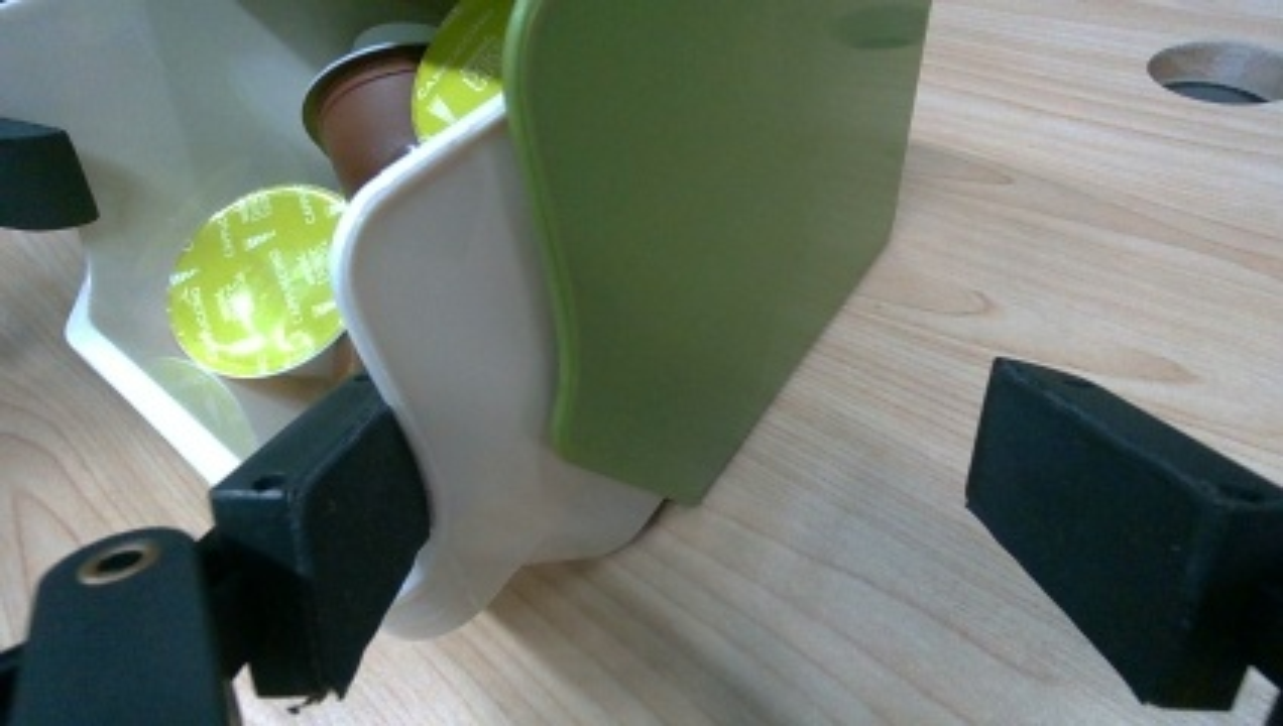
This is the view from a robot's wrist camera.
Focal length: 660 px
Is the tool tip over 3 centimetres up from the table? yep
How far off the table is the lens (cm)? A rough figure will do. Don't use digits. fifteen centimetres
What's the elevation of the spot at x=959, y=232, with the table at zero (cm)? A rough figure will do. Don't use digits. zero centimetres
